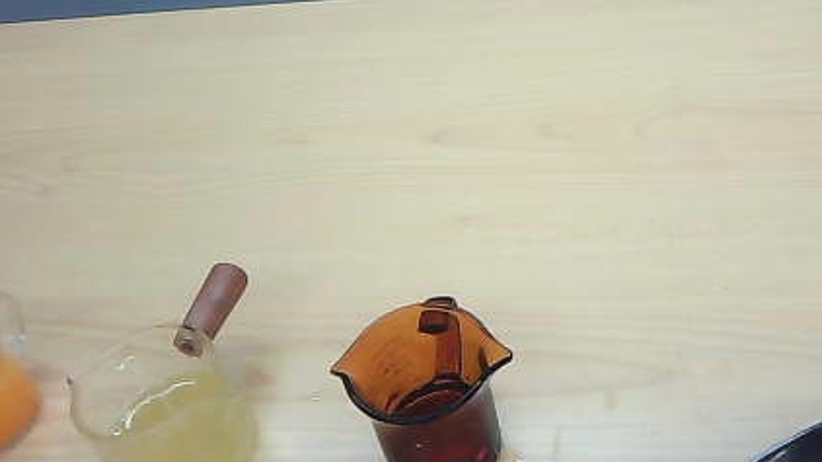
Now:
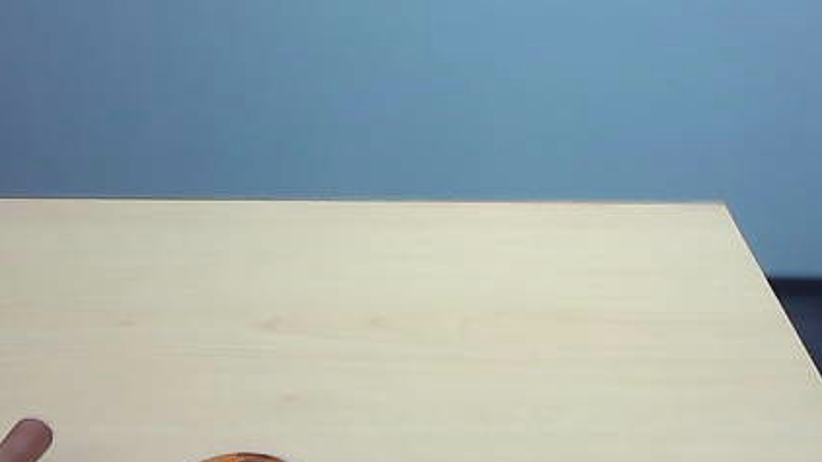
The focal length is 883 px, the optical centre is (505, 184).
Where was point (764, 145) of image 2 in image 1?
out of view
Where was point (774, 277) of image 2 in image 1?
out of view
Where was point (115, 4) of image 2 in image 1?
out of view
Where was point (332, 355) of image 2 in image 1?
[503, 169]
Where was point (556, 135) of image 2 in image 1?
out of view
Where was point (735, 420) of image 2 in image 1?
out of view
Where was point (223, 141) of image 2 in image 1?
out of view
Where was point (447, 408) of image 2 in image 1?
[627, 224]
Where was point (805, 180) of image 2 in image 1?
out of view
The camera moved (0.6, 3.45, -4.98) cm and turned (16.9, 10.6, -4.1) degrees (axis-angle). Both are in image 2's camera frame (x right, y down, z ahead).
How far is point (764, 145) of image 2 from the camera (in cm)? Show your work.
In image 1: out of view, so can't triangulate
Estimated depth ≈ 198.5 cm
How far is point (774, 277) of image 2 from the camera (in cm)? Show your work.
In image 1: out of view, so can't triangulate
Estimated depth ≈ 216.3 cm
